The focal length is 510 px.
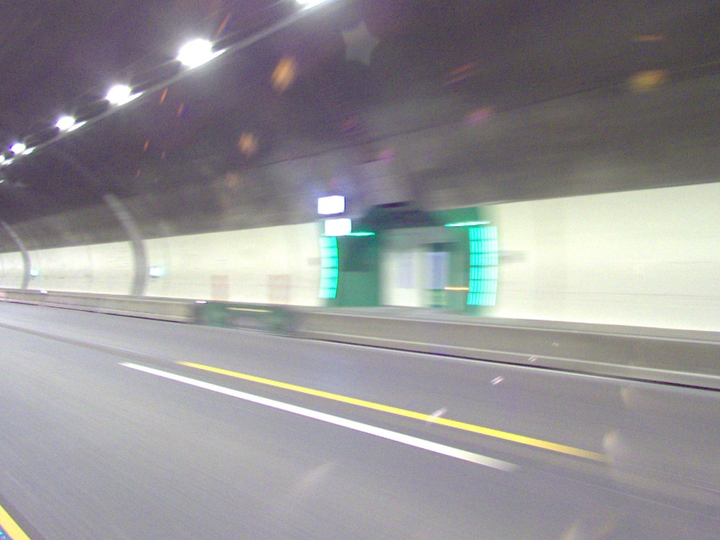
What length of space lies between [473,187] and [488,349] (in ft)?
21.8

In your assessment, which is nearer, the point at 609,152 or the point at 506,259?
the point at 609,152

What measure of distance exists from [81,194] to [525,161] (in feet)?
78.8

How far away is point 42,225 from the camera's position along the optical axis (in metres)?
34.2

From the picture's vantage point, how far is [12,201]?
33473 millimetres

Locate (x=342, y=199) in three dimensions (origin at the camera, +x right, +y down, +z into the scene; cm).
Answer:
(-56, -222, 1649)

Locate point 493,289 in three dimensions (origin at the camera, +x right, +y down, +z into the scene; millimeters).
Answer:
(3614, 501, 13539)

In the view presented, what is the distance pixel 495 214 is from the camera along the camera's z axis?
43.4 ft

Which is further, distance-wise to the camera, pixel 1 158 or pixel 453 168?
pixel 1 158

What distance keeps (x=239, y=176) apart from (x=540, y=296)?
11.6 metres

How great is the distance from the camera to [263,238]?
20.1 meters

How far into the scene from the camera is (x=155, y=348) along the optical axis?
1127 cm

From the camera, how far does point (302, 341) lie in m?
11.8

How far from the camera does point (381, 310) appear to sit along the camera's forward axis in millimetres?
17649

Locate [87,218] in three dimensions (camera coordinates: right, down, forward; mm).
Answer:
(-15430, -2826, 29295)

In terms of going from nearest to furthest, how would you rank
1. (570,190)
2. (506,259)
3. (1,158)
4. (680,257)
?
1. (680,257)
2. (570,190)
3. (506,259)
4. (1,158)

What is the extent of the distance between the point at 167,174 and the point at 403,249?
10.8m

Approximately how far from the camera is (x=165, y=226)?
24.7 m

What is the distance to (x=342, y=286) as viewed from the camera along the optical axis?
58.2ft

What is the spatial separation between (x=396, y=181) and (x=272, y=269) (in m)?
7.48

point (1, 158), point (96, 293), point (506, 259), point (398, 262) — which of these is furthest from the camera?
point (96, 293)

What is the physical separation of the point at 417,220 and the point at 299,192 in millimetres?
4373
